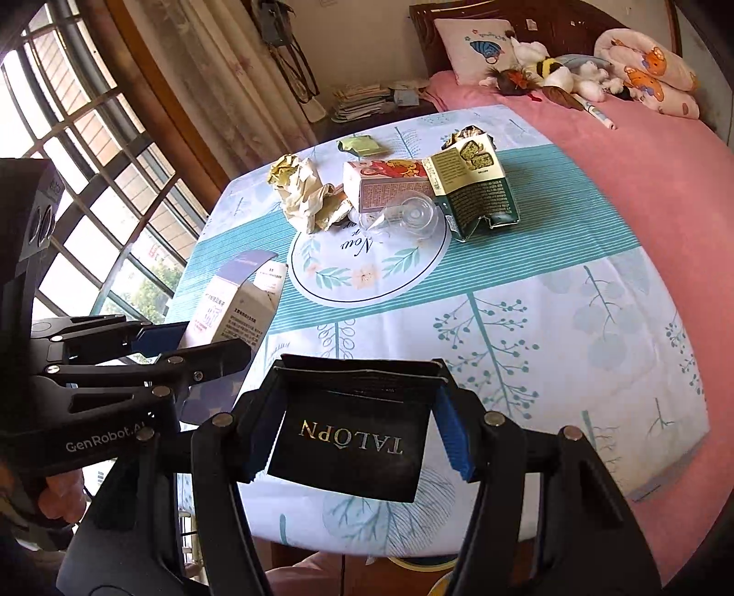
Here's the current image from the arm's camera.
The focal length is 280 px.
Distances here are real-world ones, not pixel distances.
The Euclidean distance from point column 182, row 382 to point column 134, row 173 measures 82.2 cm.
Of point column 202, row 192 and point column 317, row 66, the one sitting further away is point column 317, row 66.
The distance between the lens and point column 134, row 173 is 56.8 cm.
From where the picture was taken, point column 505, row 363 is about 19.5 cm away.
